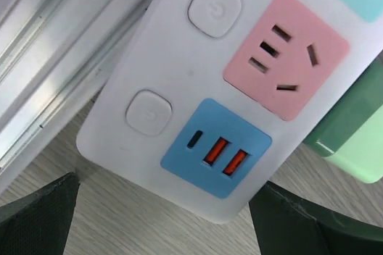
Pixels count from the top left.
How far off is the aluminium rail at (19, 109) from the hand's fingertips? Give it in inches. Around 3.2 inches to the aluminium rail at (19, 109).
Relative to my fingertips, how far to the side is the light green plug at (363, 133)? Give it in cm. Roughly 8.1 centimeters to the right.
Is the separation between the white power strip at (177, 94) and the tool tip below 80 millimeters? Yes
